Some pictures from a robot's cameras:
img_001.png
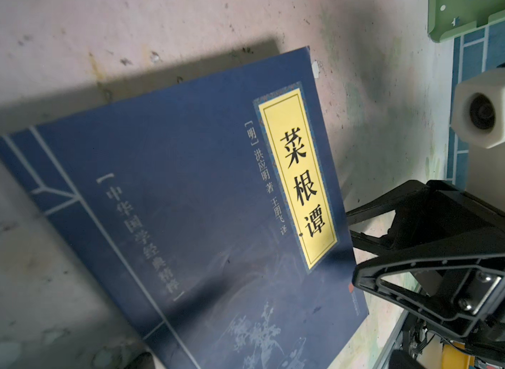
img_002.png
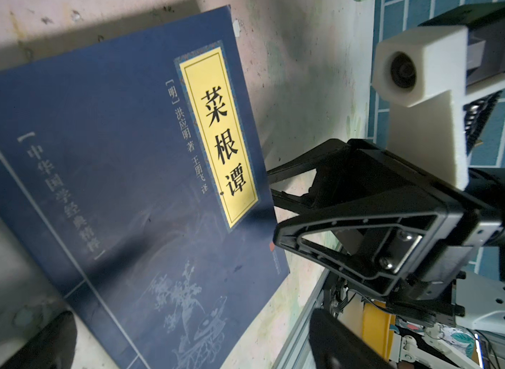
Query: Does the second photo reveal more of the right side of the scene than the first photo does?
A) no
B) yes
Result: B) yes
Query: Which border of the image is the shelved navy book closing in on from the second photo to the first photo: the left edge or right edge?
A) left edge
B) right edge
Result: B) right edge
